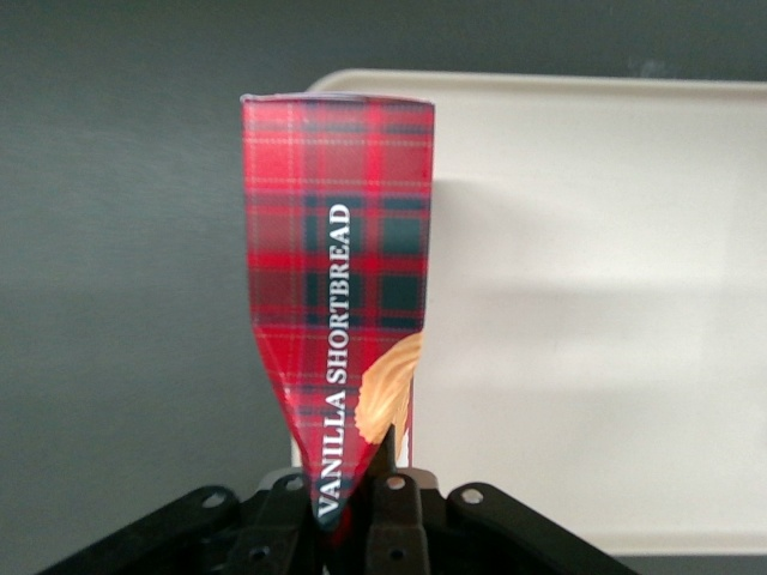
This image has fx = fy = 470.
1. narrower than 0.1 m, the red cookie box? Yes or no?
yes
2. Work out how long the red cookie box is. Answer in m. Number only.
0.094
